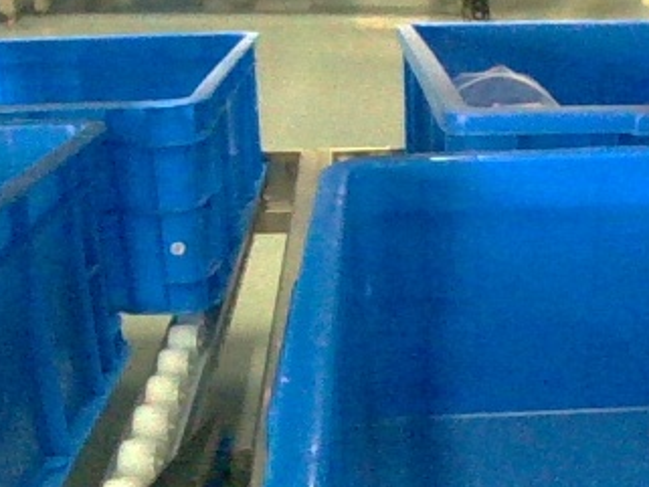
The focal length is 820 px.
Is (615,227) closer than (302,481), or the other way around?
(302,481)

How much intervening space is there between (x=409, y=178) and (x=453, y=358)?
108 millimetres

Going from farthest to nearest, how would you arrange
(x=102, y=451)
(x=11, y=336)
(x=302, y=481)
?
(x=102, y=451) > (x=11, y=336) > (x=302, y=481)

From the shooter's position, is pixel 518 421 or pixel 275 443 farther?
pixel 518 421

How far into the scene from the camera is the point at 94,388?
503mm

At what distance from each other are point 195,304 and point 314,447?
0.42 metres

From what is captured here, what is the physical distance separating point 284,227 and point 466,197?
0.60 m

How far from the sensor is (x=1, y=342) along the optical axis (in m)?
0.38

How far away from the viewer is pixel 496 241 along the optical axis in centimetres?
42.3

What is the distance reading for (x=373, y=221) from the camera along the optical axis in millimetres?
419

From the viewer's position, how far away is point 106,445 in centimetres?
51.6

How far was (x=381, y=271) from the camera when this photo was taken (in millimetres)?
429

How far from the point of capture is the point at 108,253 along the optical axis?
0.60 metres

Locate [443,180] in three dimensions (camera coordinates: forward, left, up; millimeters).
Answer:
(411, -60, 32)

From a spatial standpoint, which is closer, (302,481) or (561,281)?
(302,481)

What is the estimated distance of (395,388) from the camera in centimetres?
45.7

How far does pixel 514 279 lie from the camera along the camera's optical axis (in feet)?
1.41

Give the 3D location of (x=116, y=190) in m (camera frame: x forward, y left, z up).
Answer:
(0.577, 0.145, 0.037)

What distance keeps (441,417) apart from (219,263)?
23.7 cm

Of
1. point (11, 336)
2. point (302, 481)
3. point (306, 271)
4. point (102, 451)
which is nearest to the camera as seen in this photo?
point (302, 481)

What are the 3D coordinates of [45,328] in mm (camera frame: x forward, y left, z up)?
(424, 142, -44)

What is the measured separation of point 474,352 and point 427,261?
0.06 m

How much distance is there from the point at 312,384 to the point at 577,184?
235 mm
